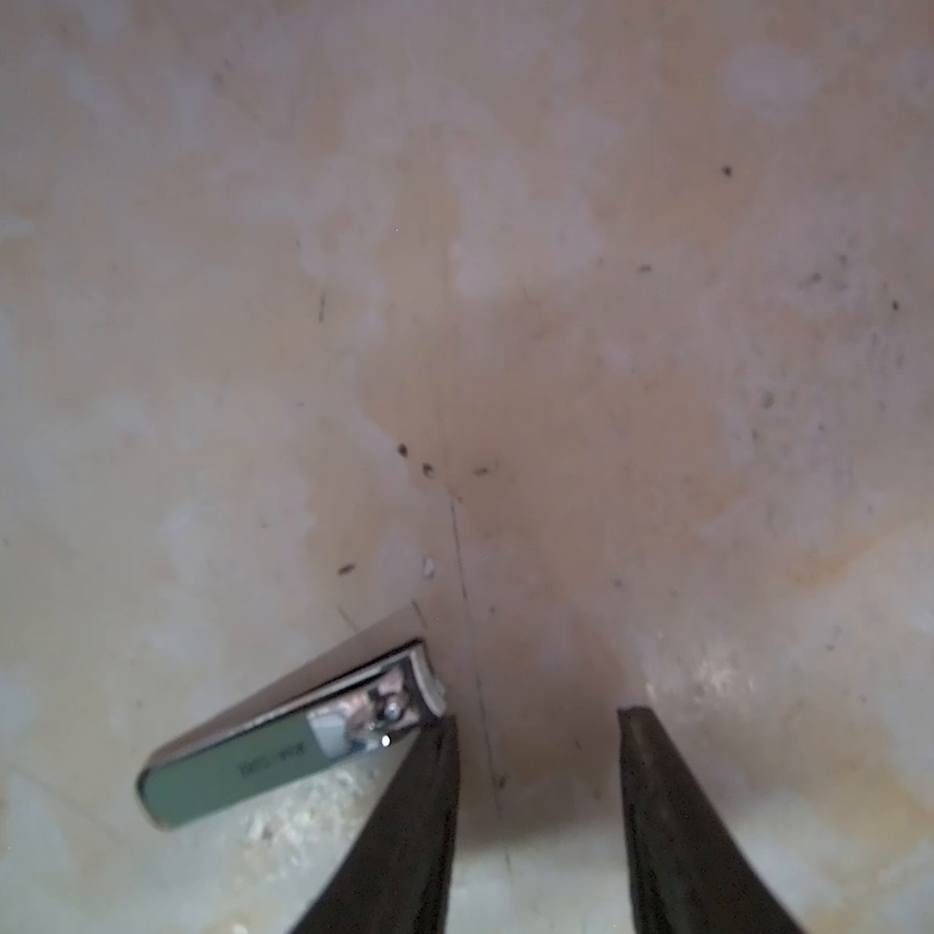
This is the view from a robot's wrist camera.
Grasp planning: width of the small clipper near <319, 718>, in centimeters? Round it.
I'd put it at 2 cm.
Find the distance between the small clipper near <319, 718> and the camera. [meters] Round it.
It's 0.10 m away.
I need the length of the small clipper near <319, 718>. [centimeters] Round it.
It's about 6 cm long.
